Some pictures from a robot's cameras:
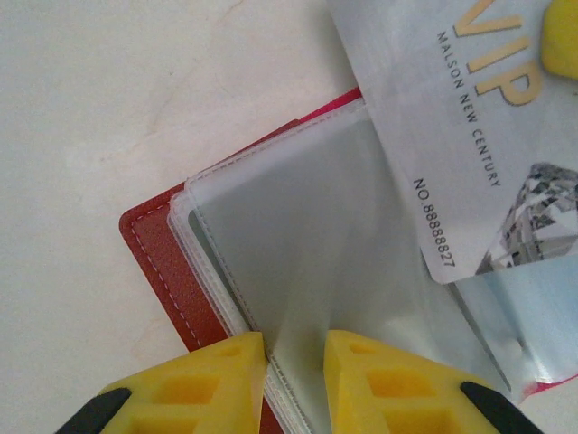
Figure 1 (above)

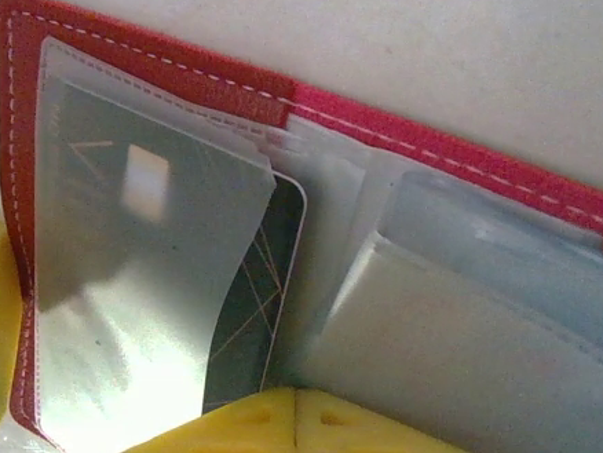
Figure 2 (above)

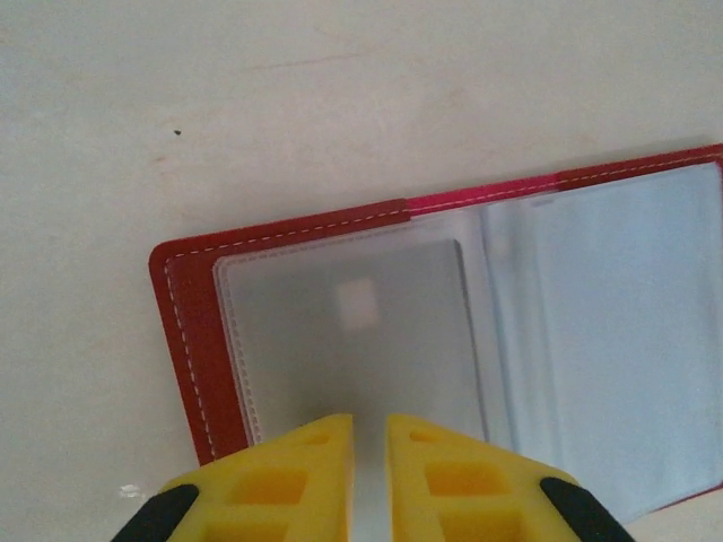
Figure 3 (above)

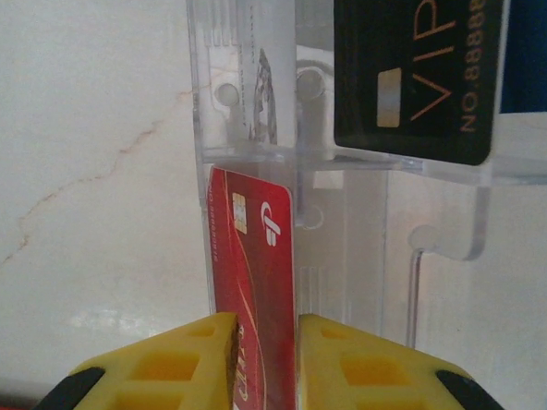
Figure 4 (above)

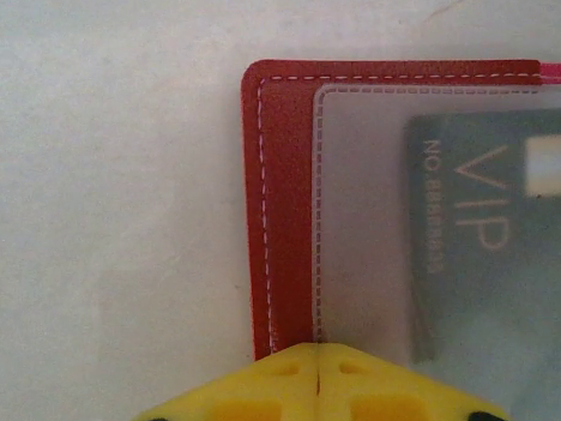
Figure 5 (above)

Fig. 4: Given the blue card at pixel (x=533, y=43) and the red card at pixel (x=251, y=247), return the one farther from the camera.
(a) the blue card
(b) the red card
b
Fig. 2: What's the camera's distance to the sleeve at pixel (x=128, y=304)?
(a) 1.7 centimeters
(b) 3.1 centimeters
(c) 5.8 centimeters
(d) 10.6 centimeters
d
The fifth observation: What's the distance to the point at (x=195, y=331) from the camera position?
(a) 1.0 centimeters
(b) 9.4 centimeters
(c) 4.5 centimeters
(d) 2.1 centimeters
b
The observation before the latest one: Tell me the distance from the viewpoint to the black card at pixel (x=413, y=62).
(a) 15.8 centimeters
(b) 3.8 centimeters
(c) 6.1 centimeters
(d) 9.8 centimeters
c
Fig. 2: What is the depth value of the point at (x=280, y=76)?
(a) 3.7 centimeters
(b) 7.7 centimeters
b
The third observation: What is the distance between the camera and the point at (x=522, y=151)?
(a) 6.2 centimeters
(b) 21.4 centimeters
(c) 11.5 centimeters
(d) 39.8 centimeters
c
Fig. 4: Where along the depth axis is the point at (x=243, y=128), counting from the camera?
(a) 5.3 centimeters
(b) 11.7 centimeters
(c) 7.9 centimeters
b
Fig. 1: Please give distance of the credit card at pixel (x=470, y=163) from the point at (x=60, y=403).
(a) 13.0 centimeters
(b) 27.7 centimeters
a
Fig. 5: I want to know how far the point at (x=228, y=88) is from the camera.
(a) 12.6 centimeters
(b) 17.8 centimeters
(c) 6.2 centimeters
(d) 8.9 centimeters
d
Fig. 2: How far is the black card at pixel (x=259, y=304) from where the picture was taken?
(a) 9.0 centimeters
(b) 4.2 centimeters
a
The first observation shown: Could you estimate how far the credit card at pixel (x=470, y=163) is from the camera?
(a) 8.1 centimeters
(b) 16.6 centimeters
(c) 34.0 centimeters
a
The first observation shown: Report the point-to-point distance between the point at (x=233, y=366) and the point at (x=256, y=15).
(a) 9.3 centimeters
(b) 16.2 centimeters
a
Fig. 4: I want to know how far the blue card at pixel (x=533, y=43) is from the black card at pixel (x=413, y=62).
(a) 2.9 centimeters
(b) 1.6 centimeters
b
